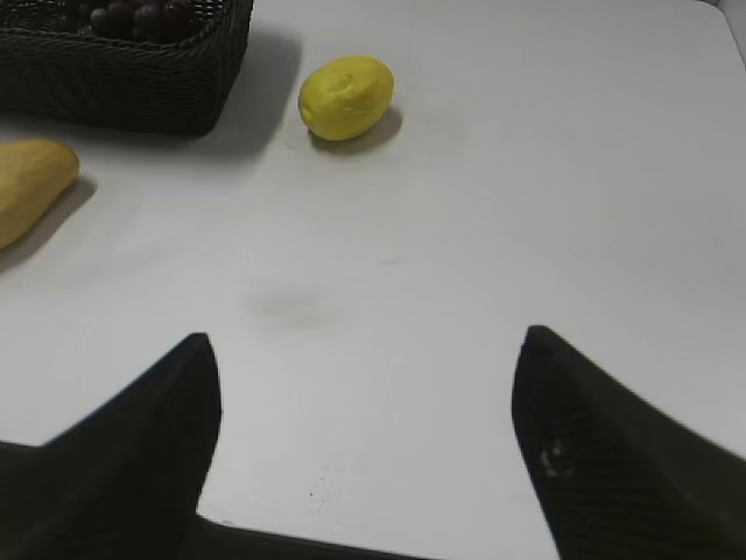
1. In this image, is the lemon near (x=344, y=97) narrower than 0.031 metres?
no
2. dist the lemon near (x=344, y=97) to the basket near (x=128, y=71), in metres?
Between the lemon near (x=344, y=97) and the basket near (x=128, y=71), the distance is 0.152 metres.
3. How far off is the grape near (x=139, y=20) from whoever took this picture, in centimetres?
The range from the camera to the grape near (x=139, y=20) is 48.7 centimetres.
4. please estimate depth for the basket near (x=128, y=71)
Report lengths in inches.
The distance between the lens and the basket near (x=128, y=71) is 15.7 inches.
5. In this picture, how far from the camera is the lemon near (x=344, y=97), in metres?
Seen from the camera, the lemon near (x=344, y=97) lies at a depth of 0.437 metres.
